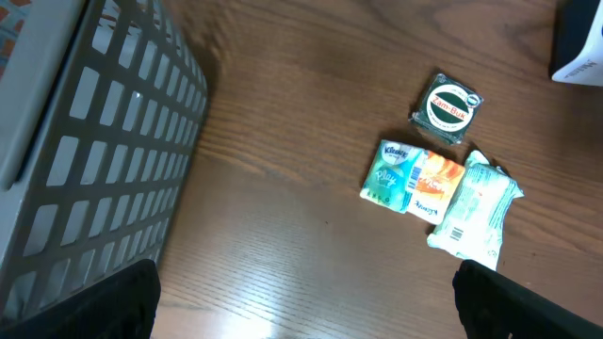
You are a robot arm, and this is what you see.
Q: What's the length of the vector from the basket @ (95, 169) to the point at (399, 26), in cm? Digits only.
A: 36.9
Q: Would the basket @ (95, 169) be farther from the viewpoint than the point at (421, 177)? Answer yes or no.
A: no
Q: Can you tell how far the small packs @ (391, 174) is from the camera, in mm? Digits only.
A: 343
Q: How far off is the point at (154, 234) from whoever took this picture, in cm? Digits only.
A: 32.3
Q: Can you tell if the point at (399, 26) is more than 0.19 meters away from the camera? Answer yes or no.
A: yes
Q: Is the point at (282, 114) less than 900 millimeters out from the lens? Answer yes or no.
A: yes
